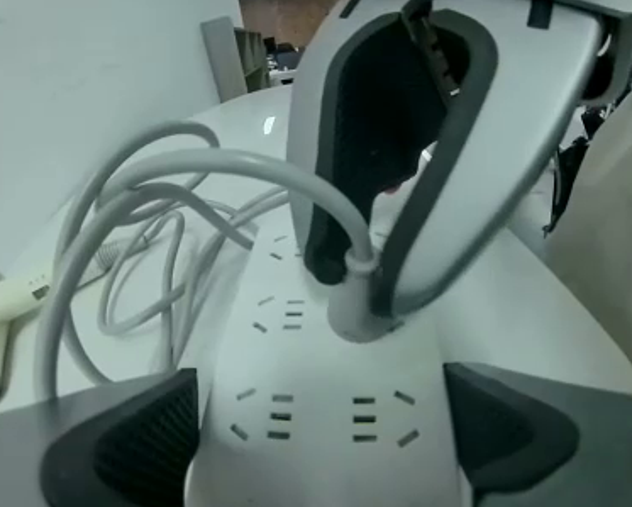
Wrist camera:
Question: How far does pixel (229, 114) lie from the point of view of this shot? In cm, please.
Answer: 49.5 cm.

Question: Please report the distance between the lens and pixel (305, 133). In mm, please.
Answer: 97 mm.

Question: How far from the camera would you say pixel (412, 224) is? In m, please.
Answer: 0.070 m.

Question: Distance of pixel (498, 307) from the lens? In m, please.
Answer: 0.120 m.

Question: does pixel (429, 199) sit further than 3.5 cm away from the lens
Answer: Yes.

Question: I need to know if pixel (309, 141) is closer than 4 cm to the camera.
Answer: No.

